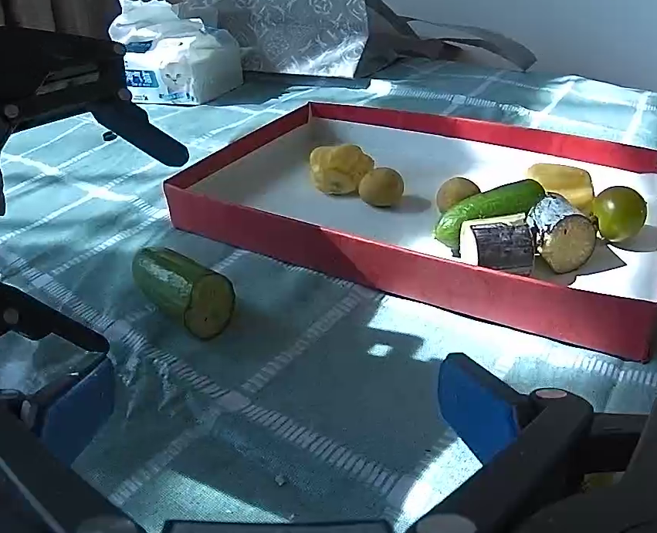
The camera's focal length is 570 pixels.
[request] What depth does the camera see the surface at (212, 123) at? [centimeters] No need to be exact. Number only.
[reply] 57
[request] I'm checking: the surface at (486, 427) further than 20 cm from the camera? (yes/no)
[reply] no
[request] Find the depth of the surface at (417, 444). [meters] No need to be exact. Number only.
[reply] 0.22
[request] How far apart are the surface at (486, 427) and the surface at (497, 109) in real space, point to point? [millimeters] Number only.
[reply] 490
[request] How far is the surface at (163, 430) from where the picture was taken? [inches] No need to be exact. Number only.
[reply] 9
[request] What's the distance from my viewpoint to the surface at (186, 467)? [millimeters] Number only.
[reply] 221
